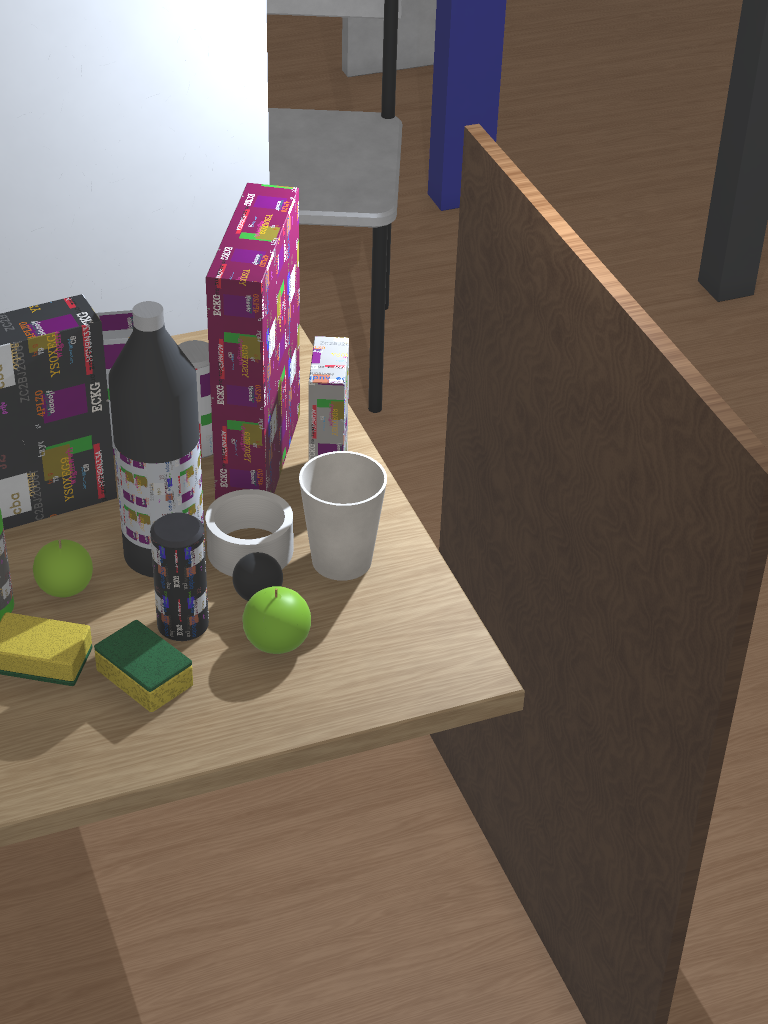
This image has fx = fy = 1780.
Operator: Work out how far the box seen at (328, 396) is from the camera's viewpoint. Report lengths in m. Tell me briefly.
Robot: The box seen at (328, 396) sits about 1.90m away.
Operator: From the viewpoint of this shot, is the sponge seen at (43, 648) under 1m away? (Y/N)
Robot: N
Operator: What's the distance to the can seen at (180, 576) from the camera position in m? Tell me briefly.
Robot: Its depth is about 1.77m.
Operator: How far is the cup seen at (342, 525) from me, looking through this camera in m? Tell me briefly.
Robot: Around 1.85m.
Operator: Find the depth of point (355, 392). Report lengths in m. Tell me briefly.
Robot: Maybe 3.67m.
